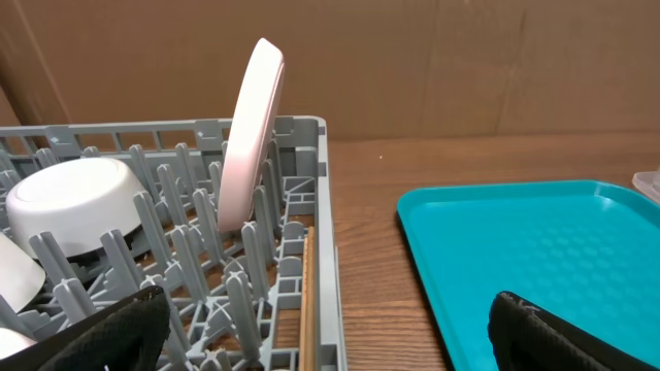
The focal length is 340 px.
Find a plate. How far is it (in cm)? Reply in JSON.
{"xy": [251, 134], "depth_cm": 23.8}
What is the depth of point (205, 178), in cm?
43.1
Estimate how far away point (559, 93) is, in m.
0.582
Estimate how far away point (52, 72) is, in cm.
53.9
